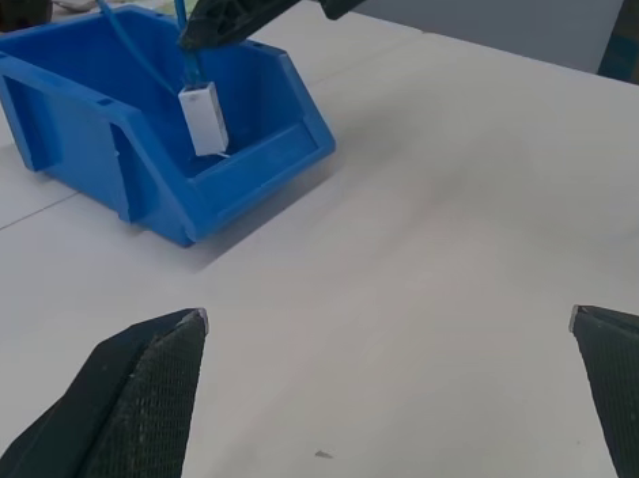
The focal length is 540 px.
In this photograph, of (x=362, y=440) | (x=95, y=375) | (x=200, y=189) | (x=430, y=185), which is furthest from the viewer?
(x=430, y=185)

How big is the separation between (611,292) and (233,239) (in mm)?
211

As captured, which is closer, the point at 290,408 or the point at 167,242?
the point at 290,408

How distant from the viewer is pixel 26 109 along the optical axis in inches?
12.29

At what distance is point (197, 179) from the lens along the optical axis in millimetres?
269

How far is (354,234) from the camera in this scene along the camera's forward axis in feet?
1.038

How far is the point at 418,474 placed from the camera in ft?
0.638

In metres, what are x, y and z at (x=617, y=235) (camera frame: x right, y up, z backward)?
(0.184, 0.002, -0.321)

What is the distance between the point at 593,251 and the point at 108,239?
281mm

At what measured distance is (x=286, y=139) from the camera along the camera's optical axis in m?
0.312

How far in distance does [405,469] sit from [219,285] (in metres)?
0.136

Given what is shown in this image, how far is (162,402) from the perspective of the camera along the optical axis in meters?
0.078

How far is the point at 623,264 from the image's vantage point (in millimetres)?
298

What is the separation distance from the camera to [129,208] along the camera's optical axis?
11.41 inches

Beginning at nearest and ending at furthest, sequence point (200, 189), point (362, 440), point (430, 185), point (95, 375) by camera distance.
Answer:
point (95, 375) → point (362, 440) → point (200, 189) → point (430, 185)

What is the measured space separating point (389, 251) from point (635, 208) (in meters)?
0.177

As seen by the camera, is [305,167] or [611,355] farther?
[305,167]

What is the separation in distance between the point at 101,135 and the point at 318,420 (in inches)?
6.90

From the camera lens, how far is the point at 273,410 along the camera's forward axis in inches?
8.58

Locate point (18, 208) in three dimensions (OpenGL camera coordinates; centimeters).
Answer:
(-18.1, 1.8, -33.2)

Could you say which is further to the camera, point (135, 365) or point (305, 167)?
point (305, 167)

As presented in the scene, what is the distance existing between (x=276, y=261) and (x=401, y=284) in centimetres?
7.0

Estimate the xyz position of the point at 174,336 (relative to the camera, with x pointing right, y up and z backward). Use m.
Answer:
(-0.023, -0.016, -0.086)
